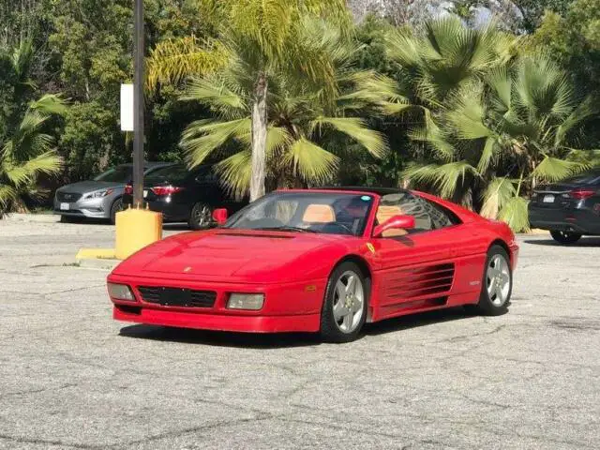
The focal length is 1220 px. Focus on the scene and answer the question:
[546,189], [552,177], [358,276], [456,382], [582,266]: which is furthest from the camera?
[552,177]

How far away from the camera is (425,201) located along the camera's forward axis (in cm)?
1148

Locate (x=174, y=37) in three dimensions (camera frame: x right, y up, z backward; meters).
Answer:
(-3.09, 4.64, -30.06)

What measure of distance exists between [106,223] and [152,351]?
61.1 ft

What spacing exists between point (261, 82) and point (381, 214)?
975cm

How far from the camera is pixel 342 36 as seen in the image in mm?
25375

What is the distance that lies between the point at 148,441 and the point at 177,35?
24.9 metres

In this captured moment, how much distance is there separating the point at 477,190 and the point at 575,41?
415cm

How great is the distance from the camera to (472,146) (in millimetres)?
26875

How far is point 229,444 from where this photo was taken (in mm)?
6230

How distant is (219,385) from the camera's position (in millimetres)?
7863

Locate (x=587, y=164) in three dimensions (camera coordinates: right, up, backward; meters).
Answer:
(6.08, 1.28, -25.77)

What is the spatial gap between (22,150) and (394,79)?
8991 millimetres

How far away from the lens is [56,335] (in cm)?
997

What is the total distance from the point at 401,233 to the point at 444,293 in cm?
72

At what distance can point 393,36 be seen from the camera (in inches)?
1091

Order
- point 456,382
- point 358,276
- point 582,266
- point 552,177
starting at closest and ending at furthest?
1. point 456,382
2. point 358,276
3. point 582,266
4. point 552,177

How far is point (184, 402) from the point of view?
7301 millimetres

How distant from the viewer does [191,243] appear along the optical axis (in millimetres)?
10109

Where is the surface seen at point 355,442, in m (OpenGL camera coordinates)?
(0.29, -1.13, -6.33)

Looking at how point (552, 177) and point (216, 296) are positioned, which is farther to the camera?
point (552, 177)

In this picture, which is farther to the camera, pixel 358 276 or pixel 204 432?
pixel 358 276

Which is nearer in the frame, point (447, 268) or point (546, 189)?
point (447, 268)
